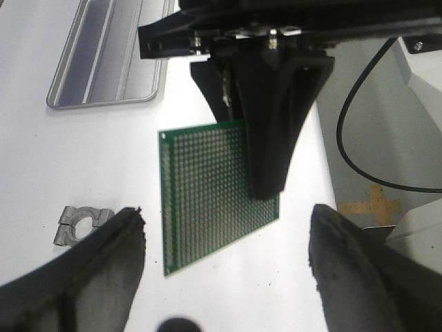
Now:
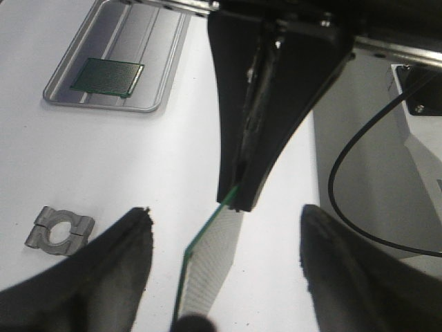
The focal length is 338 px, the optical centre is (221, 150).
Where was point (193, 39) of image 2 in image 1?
hidden
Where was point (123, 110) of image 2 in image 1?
[124, 103]
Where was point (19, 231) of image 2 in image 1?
[47, 232]
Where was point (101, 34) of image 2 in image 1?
[92, 32]
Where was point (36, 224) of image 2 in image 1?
[61, 223]
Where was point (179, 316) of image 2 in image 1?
moved
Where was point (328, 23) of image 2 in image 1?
moved
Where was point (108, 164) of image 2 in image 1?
[118, 157]
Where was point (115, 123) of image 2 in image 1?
[118, 117]
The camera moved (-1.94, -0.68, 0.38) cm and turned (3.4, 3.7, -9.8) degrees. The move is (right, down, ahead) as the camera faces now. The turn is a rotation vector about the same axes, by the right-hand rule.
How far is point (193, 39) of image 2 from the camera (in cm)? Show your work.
Same point in image 1: hidden, so can't triangulate
Depth ≈ 48.9 cm
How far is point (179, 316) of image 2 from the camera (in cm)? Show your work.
Same point in image 1: it moved, so can't triangulate
Depth ≈ 10.2 cm
